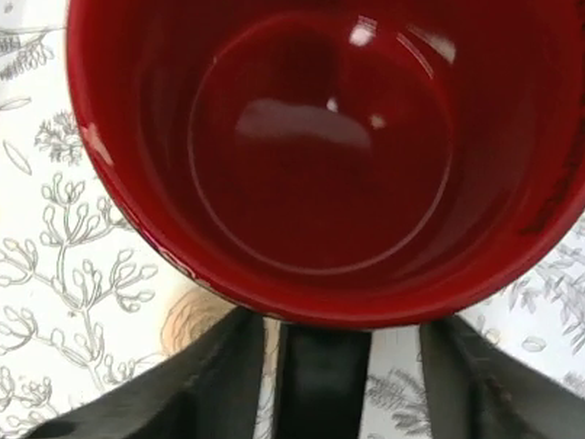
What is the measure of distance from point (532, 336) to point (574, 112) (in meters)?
0.123

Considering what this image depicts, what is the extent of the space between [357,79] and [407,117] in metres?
0.016

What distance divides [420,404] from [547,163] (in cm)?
12.2

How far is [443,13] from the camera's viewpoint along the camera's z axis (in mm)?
152

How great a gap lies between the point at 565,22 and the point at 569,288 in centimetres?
12.8

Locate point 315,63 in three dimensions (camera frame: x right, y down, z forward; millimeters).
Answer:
(6, -41, 165)

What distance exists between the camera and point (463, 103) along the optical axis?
158mm

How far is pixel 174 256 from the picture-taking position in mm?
109

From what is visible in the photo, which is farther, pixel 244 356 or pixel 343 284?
pixel 343 284

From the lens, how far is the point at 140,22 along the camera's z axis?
0.419 ft

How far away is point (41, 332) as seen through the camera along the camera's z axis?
218 mm

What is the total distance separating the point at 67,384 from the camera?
8.53 inches

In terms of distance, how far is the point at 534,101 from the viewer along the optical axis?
135 millimetres

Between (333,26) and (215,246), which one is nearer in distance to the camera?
(215,246)

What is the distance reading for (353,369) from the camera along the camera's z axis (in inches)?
5.03

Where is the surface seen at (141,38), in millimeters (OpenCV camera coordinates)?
(-30, -36, 130)

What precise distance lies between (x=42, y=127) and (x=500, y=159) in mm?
155

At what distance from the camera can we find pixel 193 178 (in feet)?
0.514

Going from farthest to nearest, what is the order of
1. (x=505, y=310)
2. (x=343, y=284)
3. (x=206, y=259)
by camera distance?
1. (x=505, y=310)
2. (x=343, y=284)
3. (x=206, y=259)

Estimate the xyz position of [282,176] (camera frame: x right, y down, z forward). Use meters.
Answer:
(-0.002, -0.011, 0.163)

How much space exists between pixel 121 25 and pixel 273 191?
0.186 feet

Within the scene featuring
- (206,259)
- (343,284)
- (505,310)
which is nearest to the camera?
(206,259)
